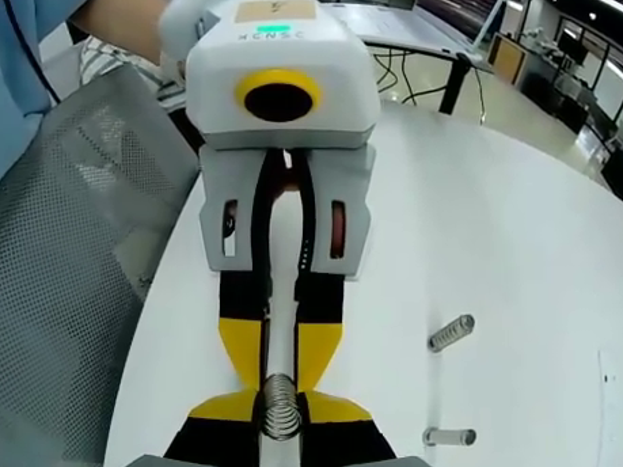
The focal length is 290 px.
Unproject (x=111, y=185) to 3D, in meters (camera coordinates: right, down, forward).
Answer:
(-0.194, -0.054, 0.233)

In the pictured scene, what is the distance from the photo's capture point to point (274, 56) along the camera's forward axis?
0.07 meters

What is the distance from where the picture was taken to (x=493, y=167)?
403 mm

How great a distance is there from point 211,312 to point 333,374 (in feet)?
0.38

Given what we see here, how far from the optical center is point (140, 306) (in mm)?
254

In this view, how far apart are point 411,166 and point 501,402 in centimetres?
30.3

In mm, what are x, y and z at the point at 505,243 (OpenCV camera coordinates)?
(248, 4, 306)

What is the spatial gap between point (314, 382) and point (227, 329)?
0.05 m

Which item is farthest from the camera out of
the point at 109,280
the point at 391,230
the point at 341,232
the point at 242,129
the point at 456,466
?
the point at 391,230

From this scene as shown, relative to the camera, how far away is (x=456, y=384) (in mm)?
203

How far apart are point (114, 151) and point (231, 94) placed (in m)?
0.23

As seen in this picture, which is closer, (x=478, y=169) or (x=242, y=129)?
(x=242, y=129)

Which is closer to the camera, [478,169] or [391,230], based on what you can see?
[391,230]

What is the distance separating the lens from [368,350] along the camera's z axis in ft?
0.72

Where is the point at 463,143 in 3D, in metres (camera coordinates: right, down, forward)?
(0.264, -0.161, 0.432)

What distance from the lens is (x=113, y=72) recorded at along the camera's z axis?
0.22 m

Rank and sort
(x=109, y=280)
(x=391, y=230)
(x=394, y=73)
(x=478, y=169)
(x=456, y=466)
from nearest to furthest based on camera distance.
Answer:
(x=456, y=466)
(x=109, y=280)
(x=391, y=230)
(x=478, y=169)
(x=394, y=73)

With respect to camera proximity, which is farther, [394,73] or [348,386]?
[394,73]

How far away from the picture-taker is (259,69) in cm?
7.4

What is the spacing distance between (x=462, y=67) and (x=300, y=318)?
2.086ft

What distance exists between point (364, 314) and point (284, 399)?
5.73 inches

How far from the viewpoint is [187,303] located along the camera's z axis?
0.23 m

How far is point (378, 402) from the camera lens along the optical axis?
0.19 metres
